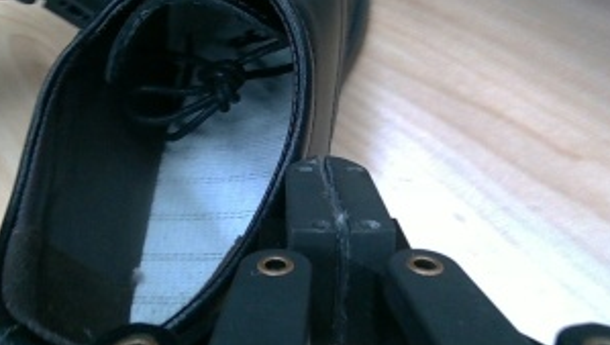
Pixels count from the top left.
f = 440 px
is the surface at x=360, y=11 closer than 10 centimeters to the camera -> no
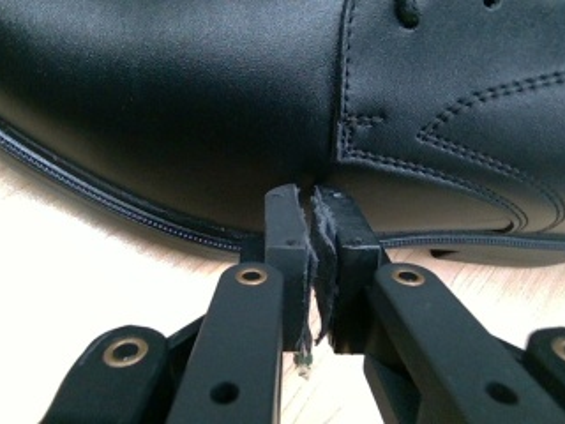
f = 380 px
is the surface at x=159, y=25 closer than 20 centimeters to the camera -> yes
